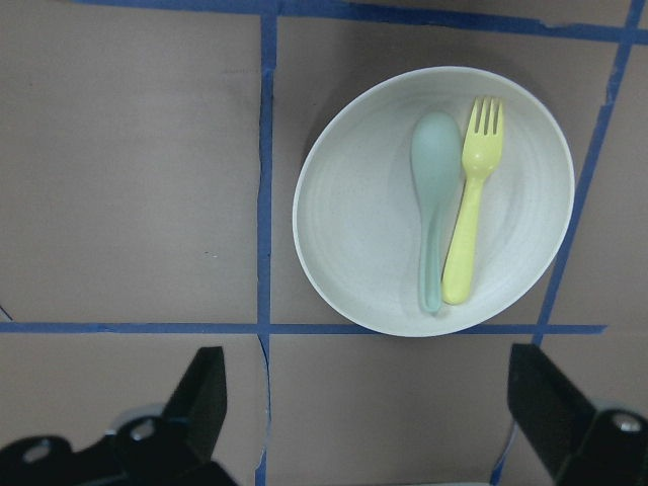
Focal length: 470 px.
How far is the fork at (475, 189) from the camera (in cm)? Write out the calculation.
True size ~ 15.4 cm
Edge pixels: (457, 303), (491, 96)
Size in pixels = sqrt((491 - 457)**2 + (303 - 96)**2) = 210 px
Distance = focal length * true size / size in pixels = 470 * 15.4 / 210 = 34.5 cm
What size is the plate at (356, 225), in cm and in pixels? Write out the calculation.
True size ~ 19.6 cm
Edge pixels: (330, 305), (536, 98)
Size in pixels = sqrt((536 - 330)**2 + (305 - 98)**2) = 292 px
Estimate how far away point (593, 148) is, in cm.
34.8
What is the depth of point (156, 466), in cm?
8.5
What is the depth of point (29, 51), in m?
0.283
